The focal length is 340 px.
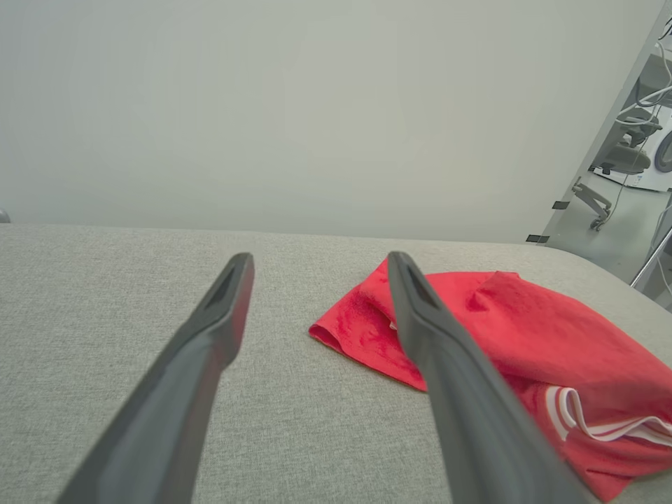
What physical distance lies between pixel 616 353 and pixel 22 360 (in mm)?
420

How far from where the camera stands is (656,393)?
0.251m

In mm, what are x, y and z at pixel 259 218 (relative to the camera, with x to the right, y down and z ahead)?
(-154, -68, 674)

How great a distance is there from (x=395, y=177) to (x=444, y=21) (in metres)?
0.271

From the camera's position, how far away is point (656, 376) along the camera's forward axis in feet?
0.826

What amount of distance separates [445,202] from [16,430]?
73.5 centimetres

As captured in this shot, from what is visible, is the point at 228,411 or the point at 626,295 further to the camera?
the point at 626,295

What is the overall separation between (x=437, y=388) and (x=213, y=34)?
22.97 inches

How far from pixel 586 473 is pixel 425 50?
23.15 inches

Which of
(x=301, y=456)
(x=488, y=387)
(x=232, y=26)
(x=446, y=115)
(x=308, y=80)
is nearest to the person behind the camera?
(x=488, y=387)

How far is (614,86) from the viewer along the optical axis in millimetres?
685

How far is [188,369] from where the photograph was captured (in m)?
0.065

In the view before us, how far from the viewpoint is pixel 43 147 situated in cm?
51.8

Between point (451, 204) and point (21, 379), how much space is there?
2.411 feet

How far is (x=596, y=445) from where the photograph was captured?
24.8 centimetres

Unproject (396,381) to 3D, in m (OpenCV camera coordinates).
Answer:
(0.046, 0.100, 0.271)

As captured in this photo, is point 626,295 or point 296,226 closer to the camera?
point 626,295

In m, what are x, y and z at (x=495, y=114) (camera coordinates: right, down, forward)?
(0.301, -0.261, 0.661)

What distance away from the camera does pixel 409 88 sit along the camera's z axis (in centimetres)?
59.8

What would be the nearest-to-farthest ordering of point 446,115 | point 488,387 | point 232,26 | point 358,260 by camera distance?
point 488,387
point 358,260
point 232,26
point 446,115

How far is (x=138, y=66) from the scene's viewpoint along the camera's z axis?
487 millimetres

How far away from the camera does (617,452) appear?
24.6 cm

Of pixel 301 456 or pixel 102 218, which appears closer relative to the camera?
pixel 301 456
